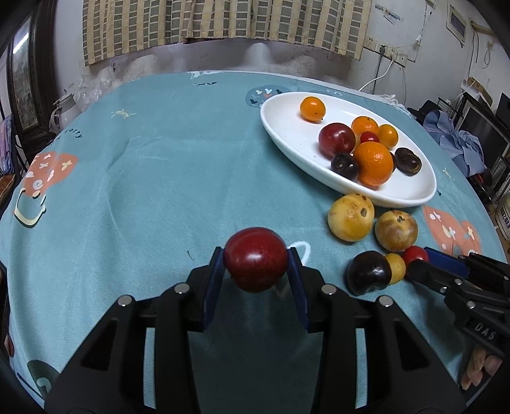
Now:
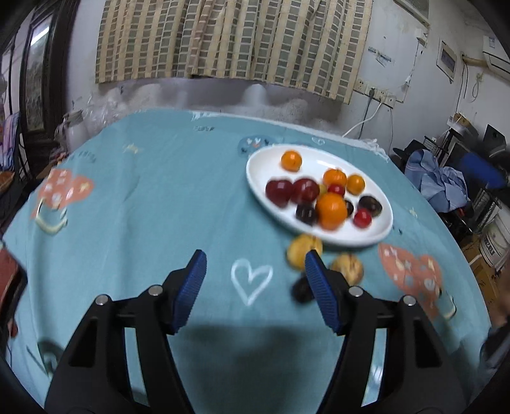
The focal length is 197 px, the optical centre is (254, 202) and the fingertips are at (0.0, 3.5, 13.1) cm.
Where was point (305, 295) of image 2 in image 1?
[364, 275]
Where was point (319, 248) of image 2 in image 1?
[372, 207]
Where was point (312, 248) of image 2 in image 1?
[364, 207]
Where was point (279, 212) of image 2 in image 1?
[312, 164]
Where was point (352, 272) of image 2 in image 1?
[407, 238]
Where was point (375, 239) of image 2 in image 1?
[423, 197]
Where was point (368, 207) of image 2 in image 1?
[408, 161]
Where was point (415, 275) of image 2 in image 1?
[460, 245]
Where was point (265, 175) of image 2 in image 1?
[284, 125]
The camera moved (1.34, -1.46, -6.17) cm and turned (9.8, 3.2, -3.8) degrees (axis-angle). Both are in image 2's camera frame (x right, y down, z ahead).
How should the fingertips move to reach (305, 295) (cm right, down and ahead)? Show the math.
Same point in image 1: (364, 275)
Lens distortion: too large to triangulate
Depth ≈ 16.5 cm
Right of the camera ≈ 4.7 cm
Down from the camera ≈ 8.8 cm
From the fingertips = (right, down, depth) - fingertips = (4.7, 8.8, 16.5) - (0.0, 3.5, 13.1) = (4.7, 5.3, 3.4) cm
Would the fingertips close on that exact spot? no
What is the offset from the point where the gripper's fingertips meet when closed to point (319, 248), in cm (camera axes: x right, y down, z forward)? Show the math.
Same point in image 1: (372, 207)
Lens distortion: too large to triangulate
Depth ≈ 19.4 cm
Right of the camera ≈ 6.7 cm
Down from the camera ≈ 4.8 cm
From the fingertips = (right, down, depth) - fingertips = (6.7, 4.8, 19.4) - (0.0, 3.5, 13.1) = (6.7, 1.3, 6.3) cm
Would the fingertips close on that exact spot? no
